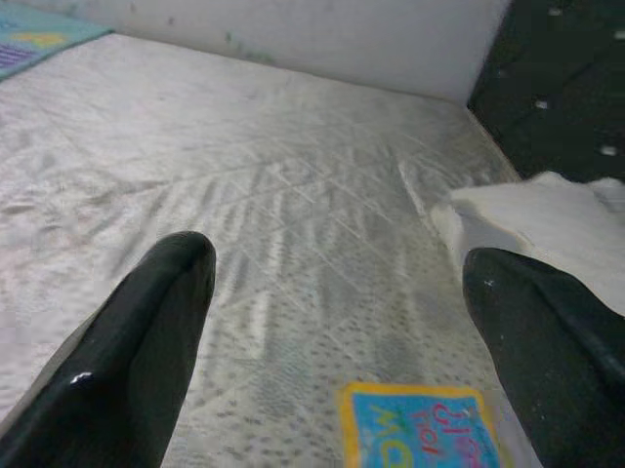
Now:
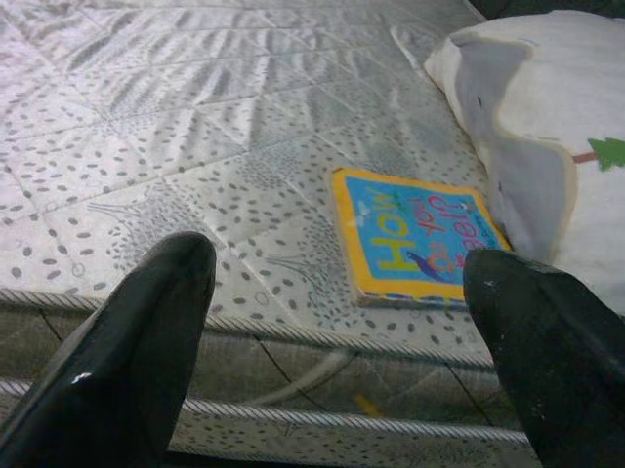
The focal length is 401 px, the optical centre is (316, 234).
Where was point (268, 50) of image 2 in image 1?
[283, 220]
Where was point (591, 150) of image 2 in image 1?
hidden
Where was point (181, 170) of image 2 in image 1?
[201, 403]
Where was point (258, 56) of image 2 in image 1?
[274, 230]
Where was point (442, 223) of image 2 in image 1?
[444, 443]
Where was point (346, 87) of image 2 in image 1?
[355, 259]
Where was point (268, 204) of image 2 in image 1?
[279, 440]
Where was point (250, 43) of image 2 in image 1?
[267, 214]
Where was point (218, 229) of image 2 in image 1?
out of view
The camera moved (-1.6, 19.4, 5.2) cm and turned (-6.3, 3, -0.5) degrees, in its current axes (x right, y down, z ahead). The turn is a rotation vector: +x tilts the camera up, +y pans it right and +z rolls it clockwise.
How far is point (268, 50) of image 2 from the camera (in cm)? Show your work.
In image 1: (283, 220)
Lens distortion: small
Corrected for the turn = (283, 220) rotated by (6.3, -3, 0.5) degrees = (262, 175)
Parallax in y = 175 - 50 = 125 px
Pixels from centre = 175 - 234 = -59 px
Depth = (focal length * move down - pixels from centre * move ahead) / parallax = (401 * 19.4 - (-59) * 5.2) / 125 = (7779.4 - (-306.8)) / 125 = 8086.2 / 125 = 64.7 cm
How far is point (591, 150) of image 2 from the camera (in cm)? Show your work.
In image 1: hidden, so can't triangulate
Depth: about 36.0 cm
